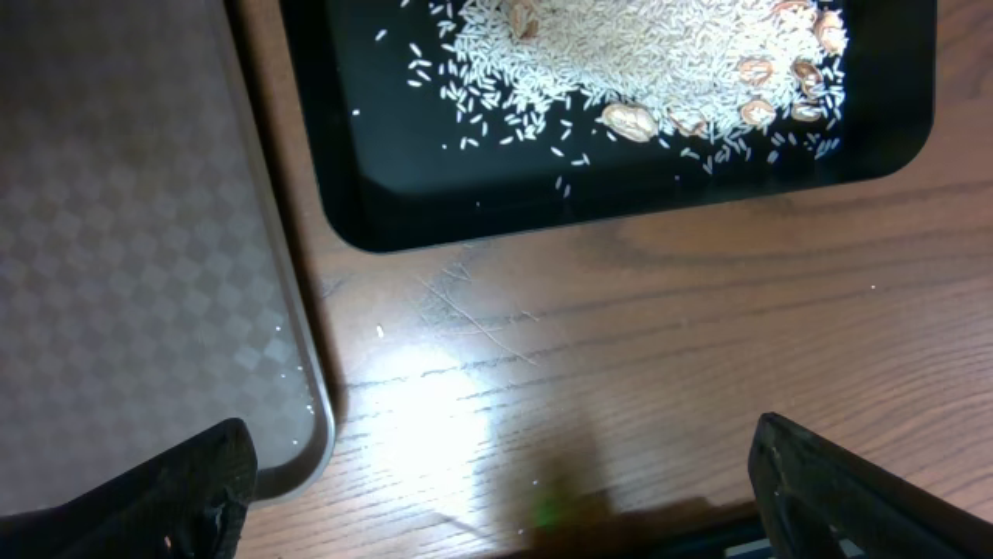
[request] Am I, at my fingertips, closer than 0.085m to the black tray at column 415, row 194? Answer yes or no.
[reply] no
